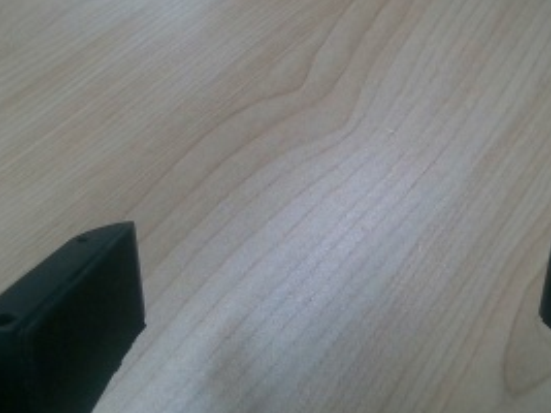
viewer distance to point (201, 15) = 20.0 centimeters
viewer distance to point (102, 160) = 17.1 centimeters
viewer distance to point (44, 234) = 16.0 centimeters
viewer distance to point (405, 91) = 17.3 centimeters
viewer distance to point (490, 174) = 15.4 centimeters
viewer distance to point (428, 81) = 17.4 centimeters
